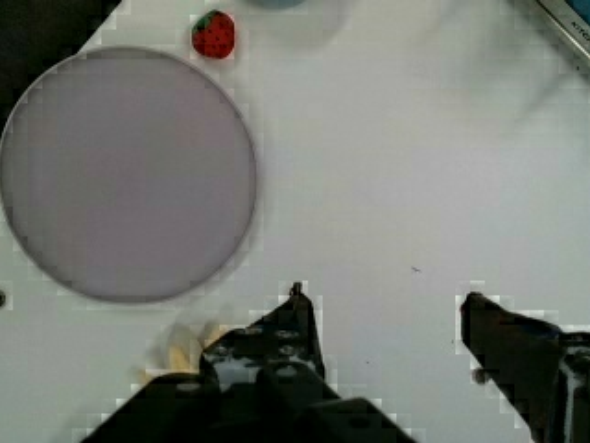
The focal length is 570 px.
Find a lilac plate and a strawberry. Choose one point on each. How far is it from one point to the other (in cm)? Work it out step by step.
Lilac plate: pixel (128, 172), depth ≈ 51.9 cm
Strawberry: pixel (212, 34), depth ≈ 52.9 cm
Offset across the image ≈ 15.0 cm
Depth offset = 52.9 - 51.9 = 1.0 cm
Straight-line distance = √(offset across the image² + depth offset²) = √(15.0² + 1.0²) = 15.0 cm
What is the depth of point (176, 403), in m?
0.099
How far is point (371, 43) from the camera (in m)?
0.544
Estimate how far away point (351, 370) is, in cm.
54.5
